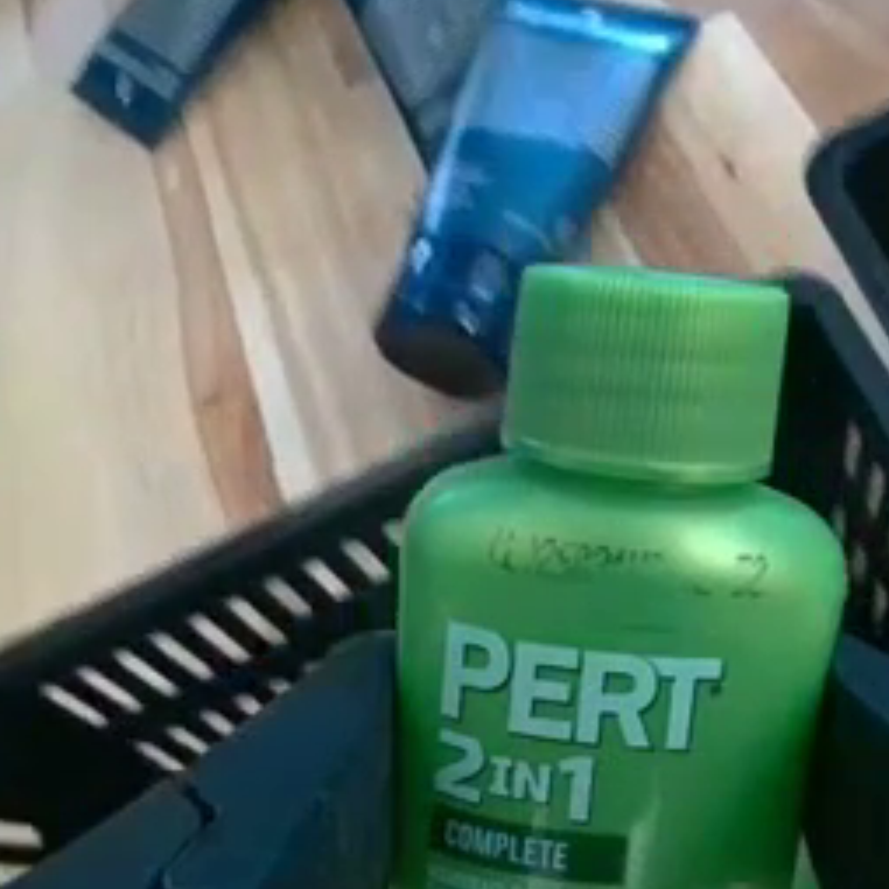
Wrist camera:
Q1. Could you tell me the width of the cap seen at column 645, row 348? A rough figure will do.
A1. 15 mm

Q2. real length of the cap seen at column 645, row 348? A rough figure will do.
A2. 21 mm

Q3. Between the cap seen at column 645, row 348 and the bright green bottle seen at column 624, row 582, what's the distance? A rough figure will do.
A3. 18 mm

